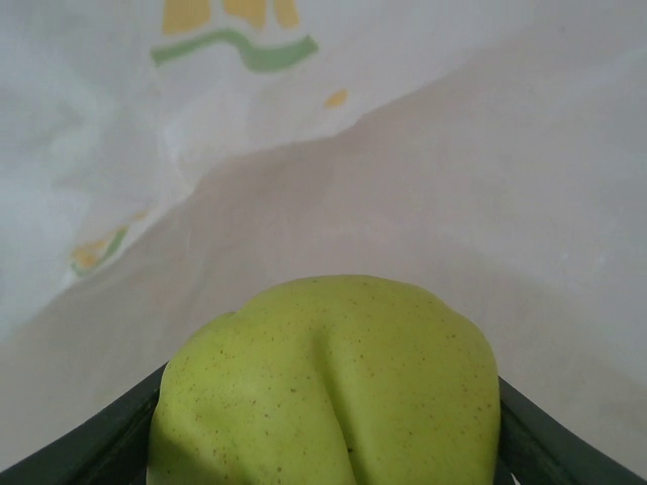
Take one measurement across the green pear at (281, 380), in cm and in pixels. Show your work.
Real size: about 7.0 cm
Opposite edges: (162, 380), (497, 380)
Size in the image = 497 - 162 = 335 px
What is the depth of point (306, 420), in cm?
6.9
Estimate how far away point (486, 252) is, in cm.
21.8
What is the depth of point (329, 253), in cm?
24.6
